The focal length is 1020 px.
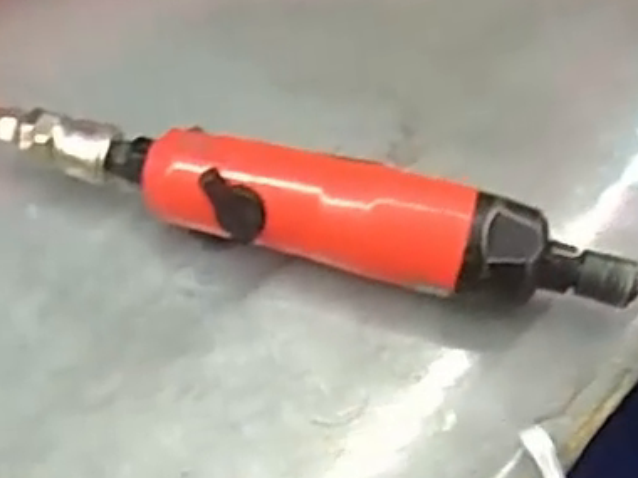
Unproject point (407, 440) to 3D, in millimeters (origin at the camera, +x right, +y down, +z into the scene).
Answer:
(31, 72, 363)

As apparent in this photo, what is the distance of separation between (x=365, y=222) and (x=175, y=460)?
10.7 centimetres

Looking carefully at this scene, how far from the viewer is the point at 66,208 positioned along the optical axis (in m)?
0.41

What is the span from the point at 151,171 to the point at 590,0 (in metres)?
0.22

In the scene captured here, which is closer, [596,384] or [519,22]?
[596,384]

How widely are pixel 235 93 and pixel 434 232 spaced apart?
0.426 feet

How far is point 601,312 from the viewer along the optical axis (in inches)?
15.43

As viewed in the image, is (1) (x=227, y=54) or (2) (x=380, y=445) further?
(1) (x=227, y=54)

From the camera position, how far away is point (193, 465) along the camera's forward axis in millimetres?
358

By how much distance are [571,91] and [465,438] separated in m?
0.17

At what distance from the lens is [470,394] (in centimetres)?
37.3

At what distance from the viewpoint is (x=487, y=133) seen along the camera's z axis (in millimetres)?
433

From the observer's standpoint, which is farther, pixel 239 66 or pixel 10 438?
pixel 239 66

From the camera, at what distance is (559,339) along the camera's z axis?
1.268ft

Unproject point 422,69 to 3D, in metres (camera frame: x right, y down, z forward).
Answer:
(0.045, -0.074, 0.451)

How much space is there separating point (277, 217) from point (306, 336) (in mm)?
47

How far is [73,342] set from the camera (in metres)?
0.38

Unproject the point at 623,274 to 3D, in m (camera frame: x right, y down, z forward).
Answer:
(0.110, 0.013, 0.368)

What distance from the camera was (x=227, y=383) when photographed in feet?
1.23

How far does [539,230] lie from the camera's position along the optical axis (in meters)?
0.36

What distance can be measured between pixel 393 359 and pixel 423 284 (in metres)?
0.03
